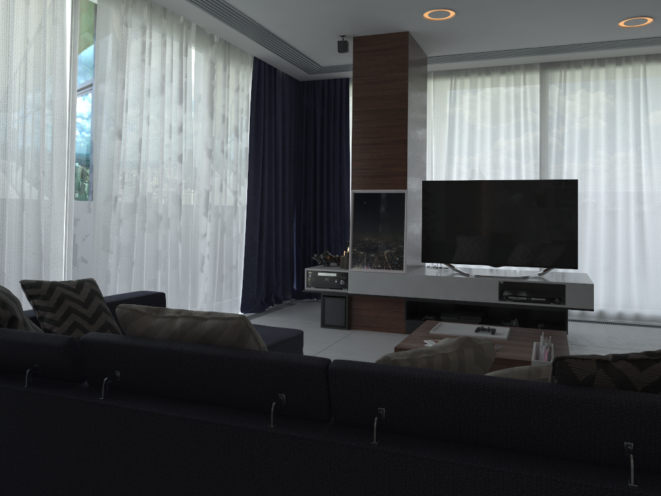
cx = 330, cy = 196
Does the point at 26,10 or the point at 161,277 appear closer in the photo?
the point at 26,10

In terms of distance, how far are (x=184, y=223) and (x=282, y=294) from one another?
2077 mm

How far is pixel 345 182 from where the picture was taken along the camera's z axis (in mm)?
6484

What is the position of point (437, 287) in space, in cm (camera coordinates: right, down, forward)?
(87, 73, 462)

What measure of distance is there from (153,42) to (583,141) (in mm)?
4113

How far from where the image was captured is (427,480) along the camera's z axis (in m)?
1.29

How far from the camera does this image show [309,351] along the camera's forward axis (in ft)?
13.5

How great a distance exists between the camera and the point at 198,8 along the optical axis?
438 cm

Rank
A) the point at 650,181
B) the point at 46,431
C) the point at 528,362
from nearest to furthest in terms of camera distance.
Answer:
the point at 46,431 < the point at 528,362 < the point at 650,181

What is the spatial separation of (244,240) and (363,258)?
1.34 m

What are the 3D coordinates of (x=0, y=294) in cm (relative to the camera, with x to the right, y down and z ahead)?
(-115, 34, 199)

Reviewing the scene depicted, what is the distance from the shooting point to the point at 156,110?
4.34 meters

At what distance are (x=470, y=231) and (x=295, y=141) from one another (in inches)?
106

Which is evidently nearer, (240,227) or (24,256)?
(24,256)

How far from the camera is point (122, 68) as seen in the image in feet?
12.9

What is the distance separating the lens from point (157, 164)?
4.34 meters

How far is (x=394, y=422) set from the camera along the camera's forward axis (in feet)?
4.65

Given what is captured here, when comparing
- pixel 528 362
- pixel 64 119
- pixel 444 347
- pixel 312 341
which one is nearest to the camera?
pixel 444 347

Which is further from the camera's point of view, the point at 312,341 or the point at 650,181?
the point at 650,181

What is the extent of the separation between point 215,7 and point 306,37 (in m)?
0.97

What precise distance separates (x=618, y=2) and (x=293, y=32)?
2.53 metres

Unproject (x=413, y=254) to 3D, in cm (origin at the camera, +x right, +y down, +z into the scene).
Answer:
(73, 51, 502)

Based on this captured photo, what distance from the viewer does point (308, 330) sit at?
191 inches
